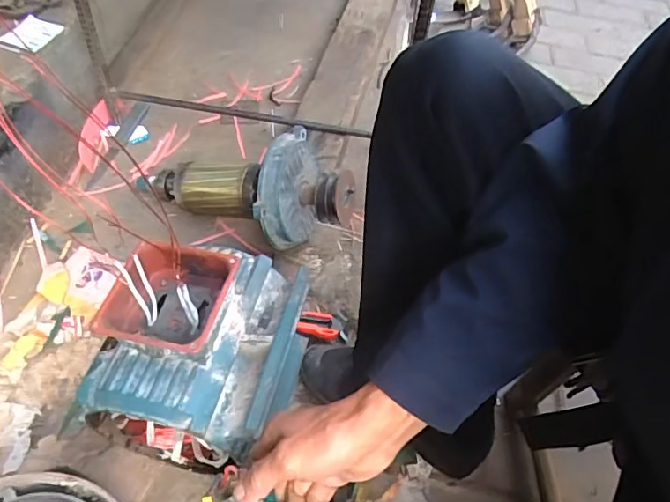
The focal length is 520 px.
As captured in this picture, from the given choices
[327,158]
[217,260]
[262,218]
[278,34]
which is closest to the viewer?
[217,260]

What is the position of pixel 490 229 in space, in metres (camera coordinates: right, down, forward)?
(0.116, -0.016, 0.393)

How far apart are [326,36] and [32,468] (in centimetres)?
99.8

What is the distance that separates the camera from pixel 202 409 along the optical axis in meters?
0.469

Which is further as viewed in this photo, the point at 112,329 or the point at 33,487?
the point at 33,487

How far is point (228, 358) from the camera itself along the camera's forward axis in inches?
19.79

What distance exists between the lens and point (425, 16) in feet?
2.299

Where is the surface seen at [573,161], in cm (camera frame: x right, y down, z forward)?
(15.9, -6.0, 35.2)

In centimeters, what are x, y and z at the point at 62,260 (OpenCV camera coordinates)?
(-39.9, 1.3, 76.1)

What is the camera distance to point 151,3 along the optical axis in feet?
3.723

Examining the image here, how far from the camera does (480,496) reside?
0.789 metres

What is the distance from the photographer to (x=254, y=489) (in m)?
0.412

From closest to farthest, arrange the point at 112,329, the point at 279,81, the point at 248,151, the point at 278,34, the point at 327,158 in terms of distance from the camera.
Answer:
the point at 112,329
the point at 327,158
the point at 248,151
the point at 279,81
the point at 278,34

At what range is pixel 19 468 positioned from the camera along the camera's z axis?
0.577m

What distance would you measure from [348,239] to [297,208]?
4.94 inches

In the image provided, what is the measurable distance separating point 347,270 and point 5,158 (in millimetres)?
502

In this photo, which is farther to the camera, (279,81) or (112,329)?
(279,81)

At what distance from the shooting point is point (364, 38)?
108.4cm

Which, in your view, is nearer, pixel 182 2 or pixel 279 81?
pixel 279 81

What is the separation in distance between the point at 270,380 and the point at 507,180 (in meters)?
0.266

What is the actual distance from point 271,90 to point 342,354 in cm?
59.6

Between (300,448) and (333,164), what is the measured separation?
538mm

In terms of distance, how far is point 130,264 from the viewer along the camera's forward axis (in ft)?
1.572
